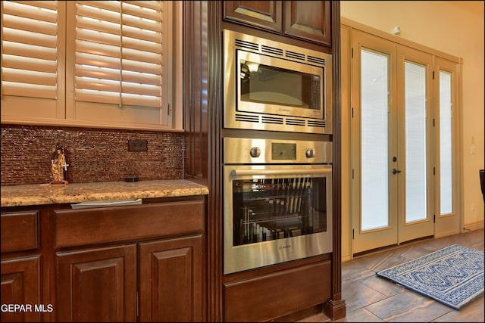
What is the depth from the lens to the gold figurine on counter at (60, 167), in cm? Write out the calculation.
Opposite edges: (60, 145), (58, 184)
Real span across the line of sight ≈ 20.8 cm
Apparent span = √((60 − 58)² + (184 − 145)²) = 39 px
Focal length ≈ 240 px
Depth = focal length × real span ÷ apparent span = 240 × 20.8 ÷ 39 = 128.0 cm
